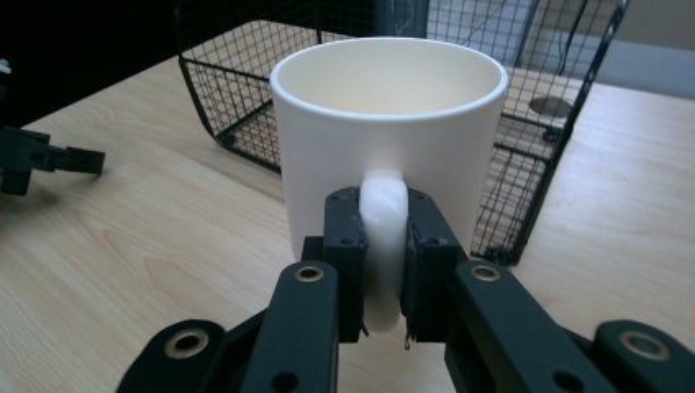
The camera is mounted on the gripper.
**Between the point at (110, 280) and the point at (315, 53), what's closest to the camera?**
The point at (315, 53)

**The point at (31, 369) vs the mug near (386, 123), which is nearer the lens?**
The mug near (386, 123)

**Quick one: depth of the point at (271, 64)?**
About 21.4 inches

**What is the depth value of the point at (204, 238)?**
About 11.7 inches

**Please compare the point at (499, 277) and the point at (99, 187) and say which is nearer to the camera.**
The point at (499, 277)

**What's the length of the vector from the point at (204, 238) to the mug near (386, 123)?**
About 10.0 inches

